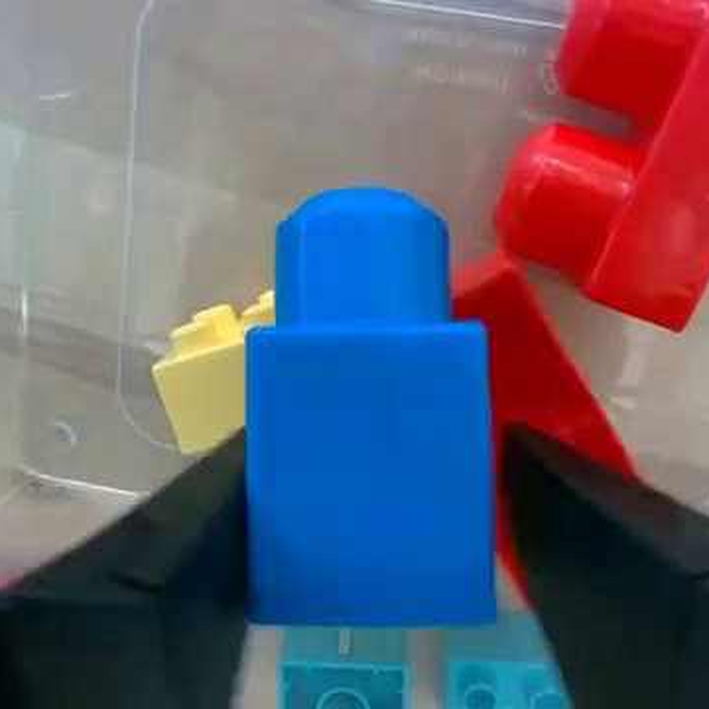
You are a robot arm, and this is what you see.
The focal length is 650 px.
[request] pointing at the light blue block at (x=345, y=670): required horizontal and vertical move
No need to be exact.
[reply] Left by 0 inches; down by 3 inches
[request] gripper has to go right for the red block at (x=621, y=209)?
[reply] Yes
[request] Which way in the onboard image, up or down, gets the tool pointing at the red block at (x=621, y=209)?
[reply] Up
[request] Looking down the gripper's axis, how far ahead of the tips is the light blue block at (x=345, y=670)? No need to be exact.
[reply] About 1 inch
